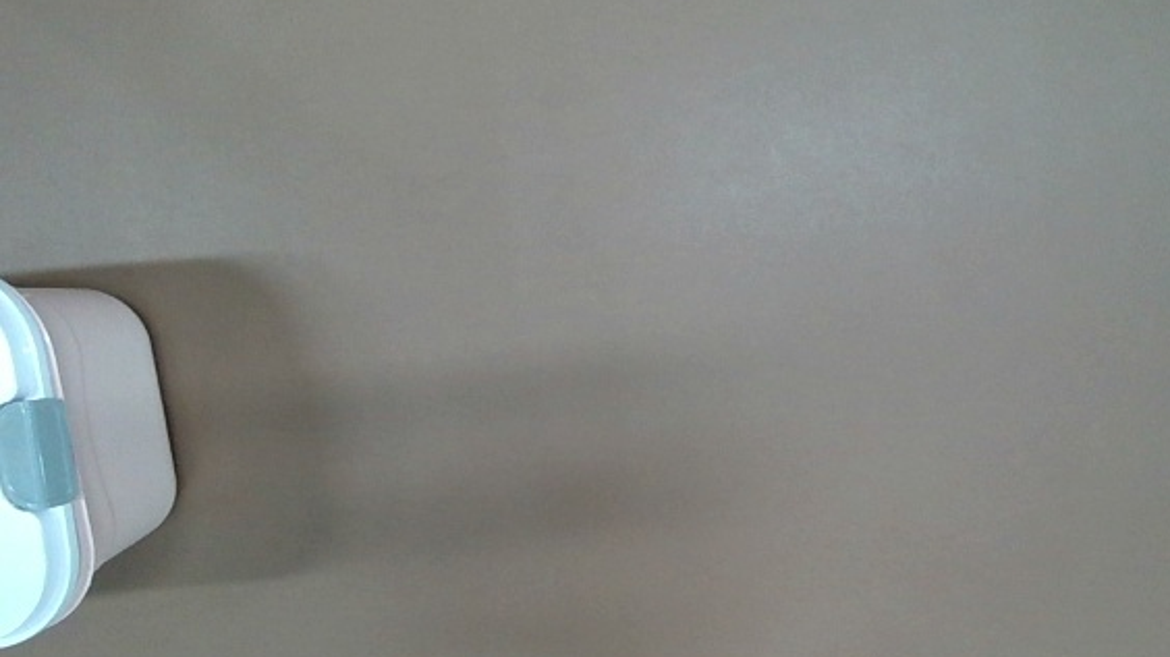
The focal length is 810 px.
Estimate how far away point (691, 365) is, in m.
0.612
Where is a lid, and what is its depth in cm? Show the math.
Position in the image: (38, 479)
Opposite edges: (40, 324), (40, 631)
Apparent span = 631 − 324 = 307 px
Physical span ≈ 19.7 cm
Distance = focal length × physical span / apparent span = 810 × 19.7 / 307 = 52.0 cm
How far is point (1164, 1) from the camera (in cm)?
55.3
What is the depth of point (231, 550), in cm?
65.4
